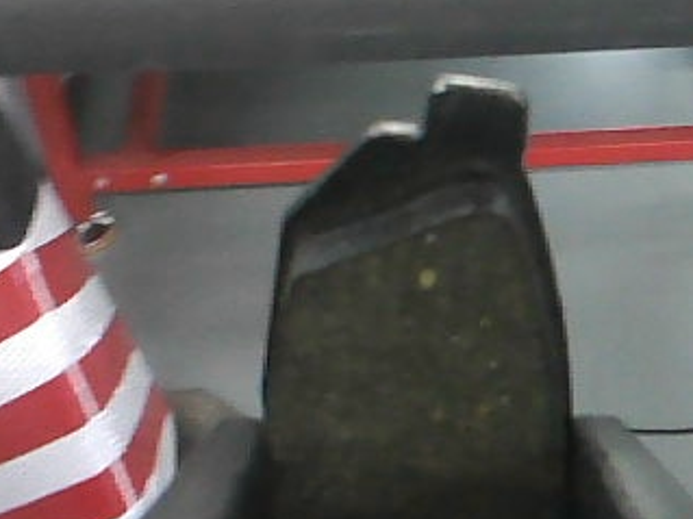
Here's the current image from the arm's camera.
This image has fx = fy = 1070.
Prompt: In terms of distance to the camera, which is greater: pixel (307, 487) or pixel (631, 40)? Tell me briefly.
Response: Farther: pixel (631, 40)

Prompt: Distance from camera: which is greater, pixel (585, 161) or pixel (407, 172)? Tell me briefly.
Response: It would be pixel (585, 161).

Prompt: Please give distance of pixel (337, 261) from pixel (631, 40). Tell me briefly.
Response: I get 670 millimeters.

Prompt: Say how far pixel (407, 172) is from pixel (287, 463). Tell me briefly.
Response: Straight line: 34 millimeters.

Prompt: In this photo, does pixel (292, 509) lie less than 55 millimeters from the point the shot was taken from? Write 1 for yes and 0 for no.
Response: 0

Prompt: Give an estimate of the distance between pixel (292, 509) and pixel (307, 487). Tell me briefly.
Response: Straight line: 3 millimeters.

